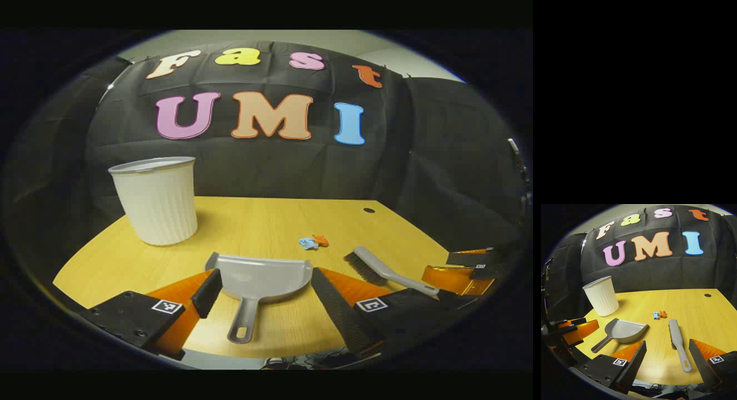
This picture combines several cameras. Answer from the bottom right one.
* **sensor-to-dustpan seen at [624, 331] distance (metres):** 0.457
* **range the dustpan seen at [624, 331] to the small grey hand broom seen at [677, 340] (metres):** 0.299
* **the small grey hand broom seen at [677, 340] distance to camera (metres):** 0.254
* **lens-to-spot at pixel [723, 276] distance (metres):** 0.562
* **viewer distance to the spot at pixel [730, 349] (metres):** 0.140
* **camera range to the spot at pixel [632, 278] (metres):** 0.983
